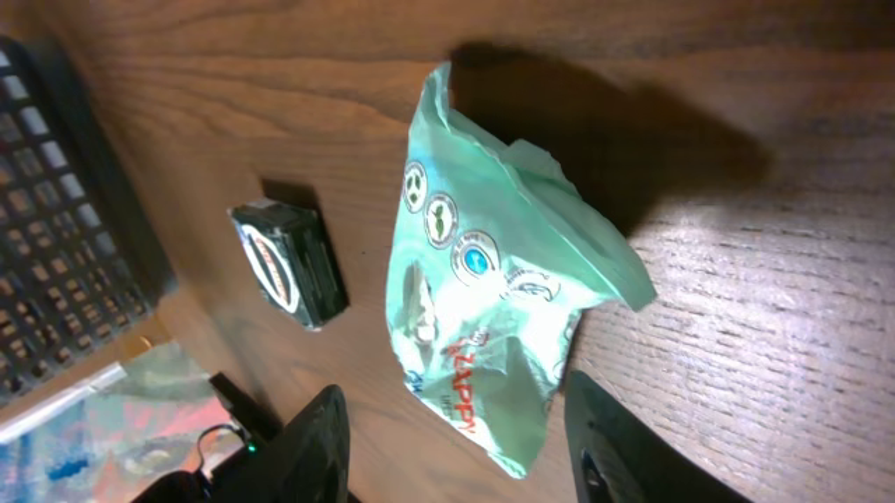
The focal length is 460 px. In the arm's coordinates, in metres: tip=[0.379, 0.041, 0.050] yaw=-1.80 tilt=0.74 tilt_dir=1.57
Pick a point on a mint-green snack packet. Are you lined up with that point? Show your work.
Mint-green snack packet: at (511, 257)
Where the gripper would land if it went straight down: (541, 324)
Gap right in the image ≈ -0.005 m
Gap up in the image ≈ 0.023 m
Image right, in the arm's axes = (cos(yaw), sin(yaw)) = (cos(-1.80), sin(-1.80)) = (-0.227, -0.974)
Image up, in the arm's axes = (-sin(yaw), cos(yaw)) = (0.974, -0.227)
Move = gap right × image right + gap up × image up = -0.005 × (-0.227, -0.974) + 0.023 × (0.974, -0.227) = (0.024, 0.000) m
Goal = tip + move = (0.379, 0.041) + (0.024, 0.000) = (0.403, 0.041) m
Distance to move = √(0.024² + 0.000²) = 0.024 m
Lined up (within 0.02 m)? 0.024 ≥ 0.02, so no
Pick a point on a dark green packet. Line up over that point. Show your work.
Dark green packet: at (281, 231)
Where the gripper would land if it went straight down: (541, 324)
Gap right in the image ≈ -0.147 m
Gap up in the image ≈ -0.034 m, after correcting for the viewing angle (in raw pixels, the point is above the landing spot)
Image right, in the arm's axes = (cos(yaw), sin(yaw)) = (cos(-1.80), sin(-1.80)) = (-0.227, -0.974)
Image up, in the arm's axes = (-sin(yaw), cos(yaw)) = (0.974, -0.227)
Move = gap right × image right + gap up × image up = -0.147 × (-0.227, -0.974) + (-0.034) × (0.974, -0.227) = (0.000, 0.151) m
Goal = tip + move = (0.379, 0.041) + (0.000, 0.151) = (0.379, 0.192) m
Distance to move = √(0.000² + 0.151²) = 0.151 m
Lined up already (within 0.02 m)? 0.151 ≥ 0.02, so no
